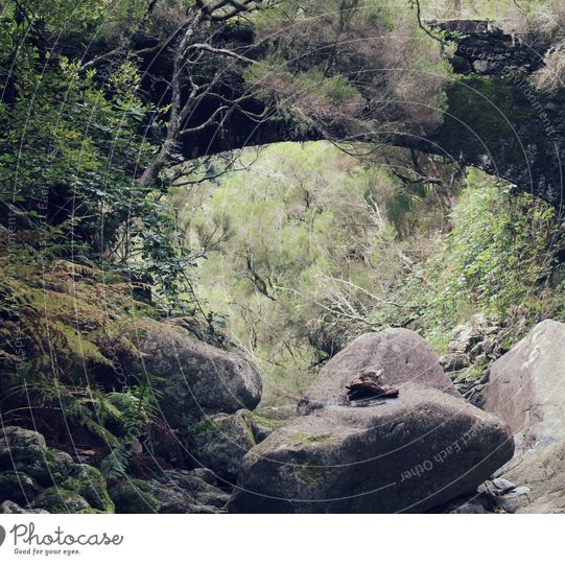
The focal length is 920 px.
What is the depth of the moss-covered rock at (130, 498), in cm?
648.4
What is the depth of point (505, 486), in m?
7.434
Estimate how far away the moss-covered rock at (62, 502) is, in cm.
579.3
